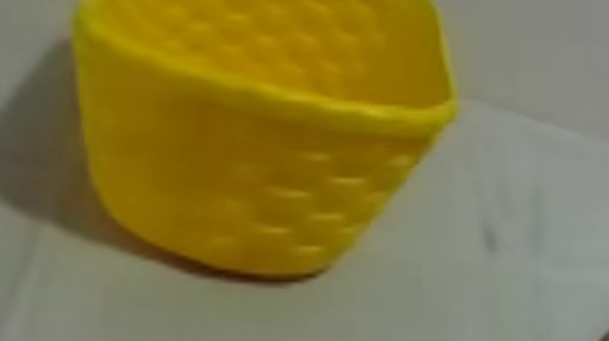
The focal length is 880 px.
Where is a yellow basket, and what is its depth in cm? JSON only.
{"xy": [269, 101], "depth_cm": 37.3}
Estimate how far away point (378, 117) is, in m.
0.382
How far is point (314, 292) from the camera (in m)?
0.461
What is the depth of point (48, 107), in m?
0.538
